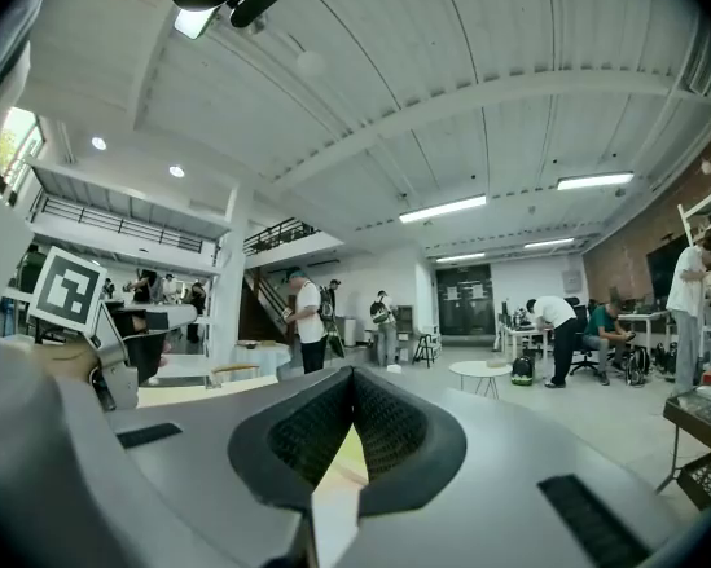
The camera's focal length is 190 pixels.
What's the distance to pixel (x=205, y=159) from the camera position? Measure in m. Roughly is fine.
Approx. 1.67 metres.
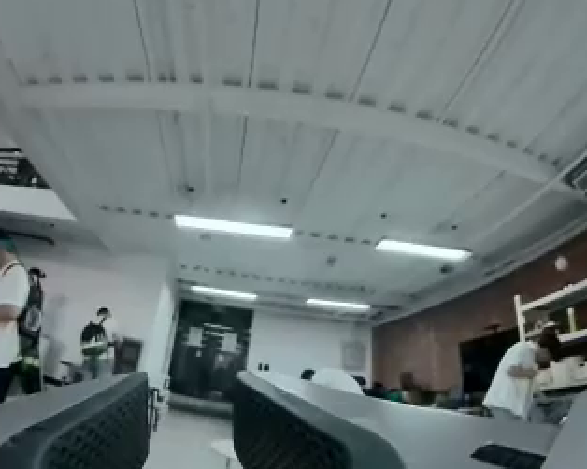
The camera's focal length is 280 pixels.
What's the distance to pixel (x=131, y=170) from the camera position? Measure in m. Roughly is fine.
Approx. 2.60 metres.
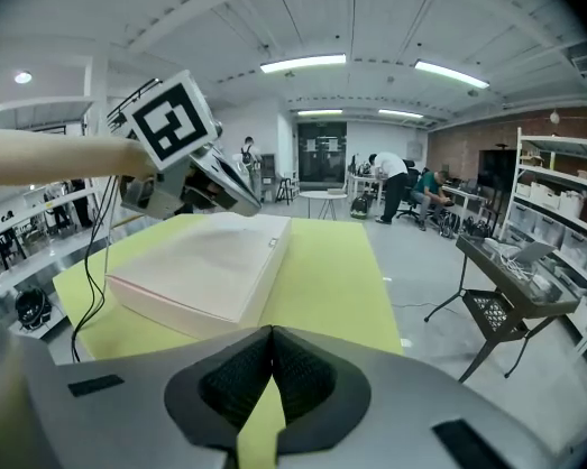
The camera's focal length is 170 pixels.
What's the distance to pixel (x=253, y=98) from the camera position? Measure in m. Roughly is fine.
Approx. 3.72 metres.
